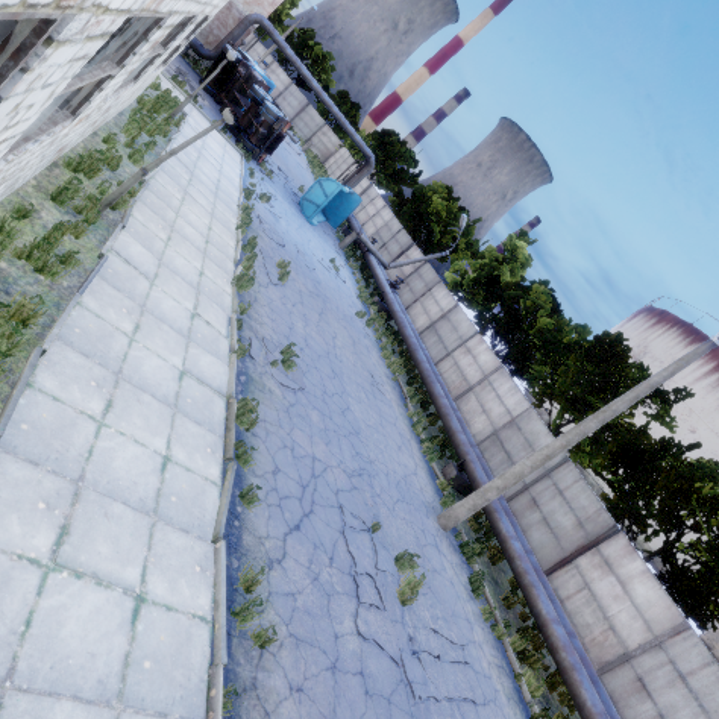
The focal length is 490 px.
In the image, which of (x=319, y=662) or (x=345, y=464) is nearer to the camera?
(x=319, y=662)

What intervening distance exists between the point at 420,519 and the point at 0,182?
11.4m

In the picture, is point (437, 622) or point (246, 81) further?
point (246, 81)

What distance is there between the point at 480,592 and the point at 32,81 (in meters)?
13.3

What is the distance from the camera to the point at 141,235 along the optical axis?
34.4 ft

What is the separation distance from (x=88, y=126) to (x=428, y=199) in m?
32.7

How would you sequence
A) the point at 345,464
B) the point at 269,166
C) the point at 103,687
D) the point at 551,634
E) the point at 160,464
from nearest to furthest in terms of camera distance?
the point at 103,687
the point at 160,464
the point at 345,464
the point at 551,634
the point at 269,166

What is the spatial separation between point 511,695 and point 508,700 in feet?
0.98

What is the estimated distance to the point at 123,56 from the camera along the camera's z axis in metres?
6.58

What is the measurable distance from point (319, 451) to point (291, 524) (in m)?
2.58

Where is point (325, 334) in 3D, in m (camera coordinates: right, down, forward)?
(-1.15, -0.91, 16.64)

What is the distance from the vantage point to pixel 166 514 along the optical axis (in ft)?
21.1

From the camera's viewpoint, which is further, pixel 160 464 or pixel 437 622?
pixel 437 622

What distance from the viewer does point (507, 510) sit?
53.2ft

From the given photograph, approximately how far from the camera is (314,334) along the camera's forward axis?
15.7 meters

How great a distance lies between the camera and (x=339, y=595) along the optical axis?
8.30 m

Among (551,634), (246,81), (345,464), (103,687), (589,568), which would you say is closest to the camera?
(103,687)

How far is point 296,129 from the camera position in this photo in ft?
187

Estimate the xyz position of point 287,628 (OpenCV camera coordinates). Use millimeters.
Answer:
(-967, 3630, 6916)

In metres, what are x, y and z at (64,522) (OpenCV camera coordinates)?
(-3.07, 1.68, 5.29)

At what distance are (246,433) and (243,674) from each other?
12.9ft

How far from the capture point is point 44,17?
2632 millimetres

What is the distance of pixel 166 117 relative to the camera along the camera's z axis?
16.4 metres
